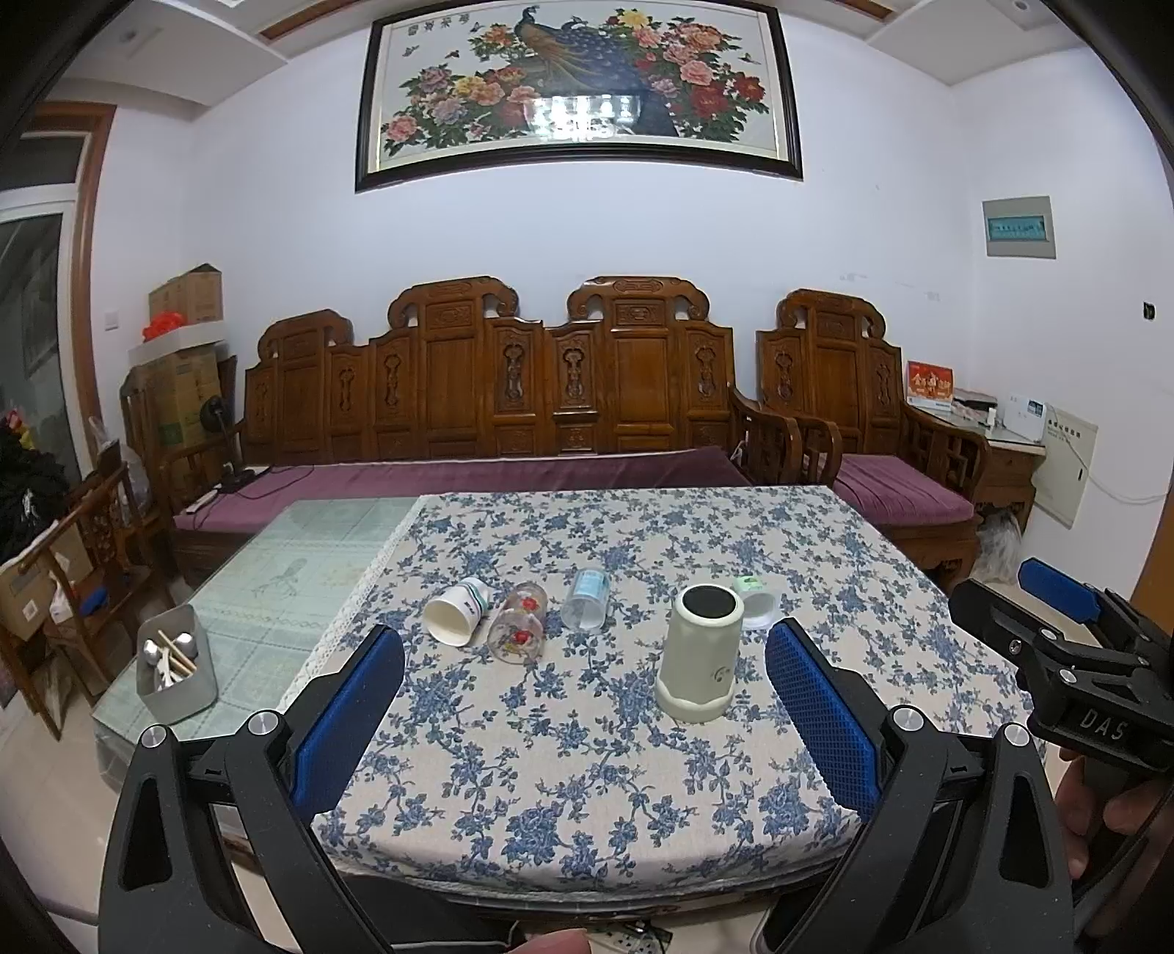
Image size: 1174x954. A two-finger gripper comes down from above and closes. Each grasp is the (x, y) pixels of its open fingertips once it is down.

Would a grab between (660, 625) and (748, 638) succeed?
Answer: Yes

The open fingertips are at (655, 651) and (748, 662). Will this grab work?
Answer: No

